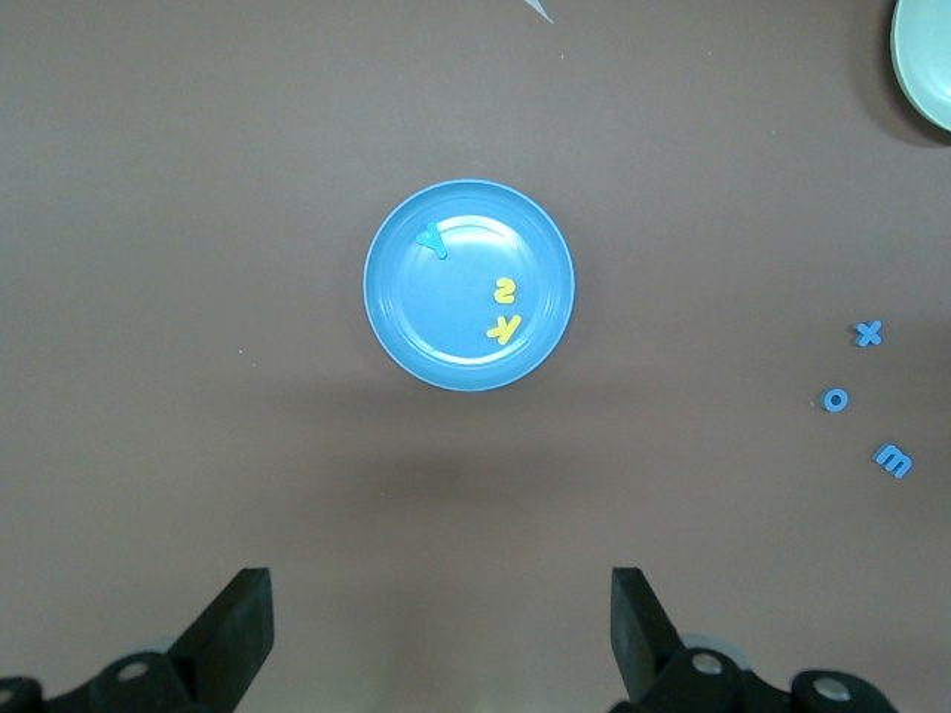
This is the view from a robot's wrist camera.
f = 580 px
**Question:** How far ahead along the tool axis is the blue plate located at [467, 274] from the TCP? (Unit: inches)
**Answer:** 15.8 inches

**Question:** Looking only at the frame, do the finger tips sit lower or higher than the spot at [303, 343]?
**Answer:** Lower

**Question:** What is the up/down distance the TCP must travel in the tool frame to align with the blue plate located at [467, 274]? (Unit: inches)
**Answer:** Up by 4.5 inches

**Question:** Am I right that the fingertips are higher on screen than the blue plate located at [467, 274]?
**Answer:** No

